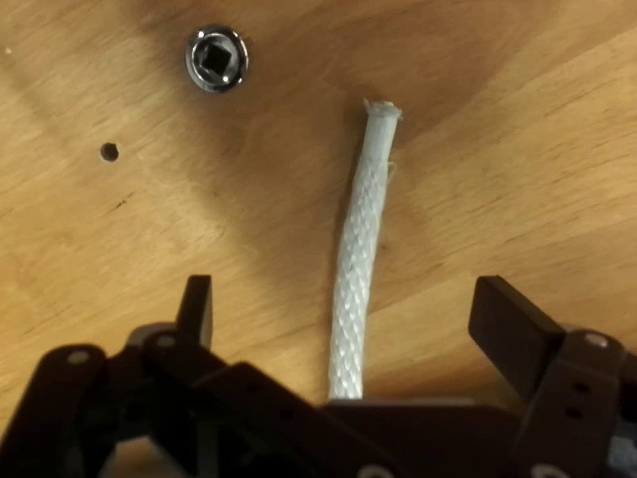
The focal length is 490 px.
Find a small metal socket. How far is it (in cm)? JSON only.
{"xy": [217, 55], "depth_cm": 21.1}
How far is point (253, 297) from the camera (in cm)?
27.8
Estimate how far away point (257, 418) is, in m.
0.083
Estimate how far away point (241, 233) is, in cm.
26.5
